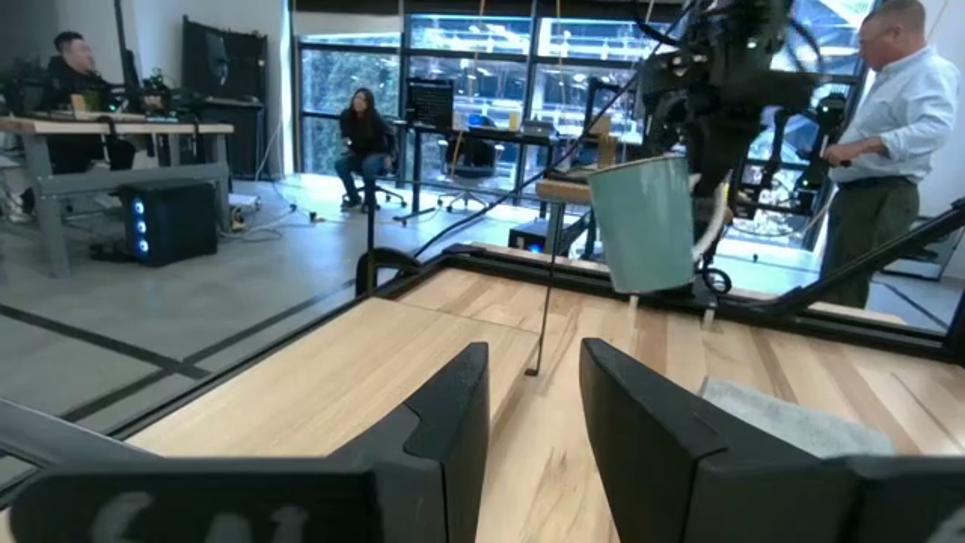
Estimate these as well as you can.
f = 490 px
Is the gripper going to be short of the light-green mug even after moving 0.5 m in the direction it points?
No
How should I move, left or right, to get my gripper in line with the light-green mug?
Right
